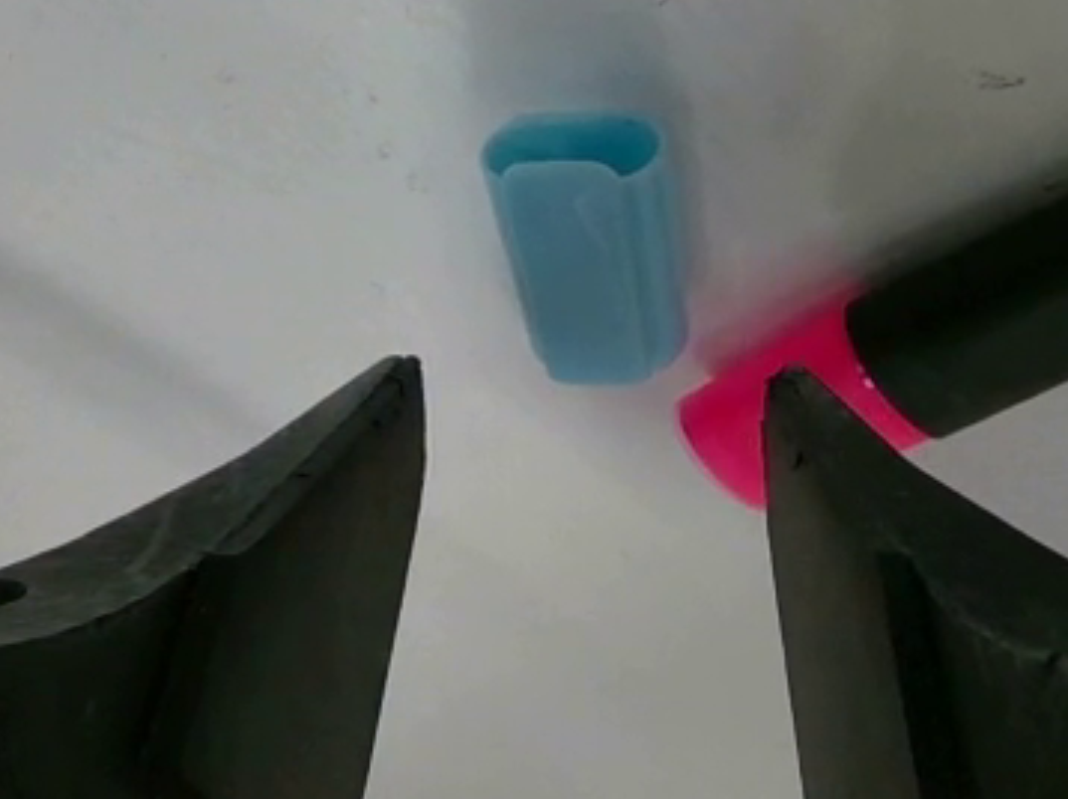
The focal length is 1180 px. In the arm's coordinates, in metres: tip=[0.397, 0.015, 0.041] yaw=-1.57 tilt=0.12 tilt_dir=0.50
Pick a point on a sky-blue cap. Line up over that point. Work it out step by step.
Sky-blue cap: pixel (586, 198)
Going straight down, the gripper lands at: (595, 331)
Error right in the image ≈ 0.000 m
Error up in the image ≈ 0.022 m
Image right, in the arm's axes = (cos(yaw), sin(yaw)) = (cos(-1.57), sin(-1.57)) = (0.001, -1.000)
Image up, in the arm's axes = (-sin(yaw), cos(yaw)) = (1.000, 0.001)
Move = error right · image right + error up · image up = 0.000 · (0.001, -1.000) + 0.022 · (1.000, 0.001) = (0.022, 0.000) m
New position = tip + move = (0.397, 0.015) + (0.022, 0.000) = (0.419, 0.015) m
Length of the move = √(0.022² + 0.000²) = 0.022 m
Lined up before the move (within 0.02 m)? 0.022 ≥ 0.02, so no
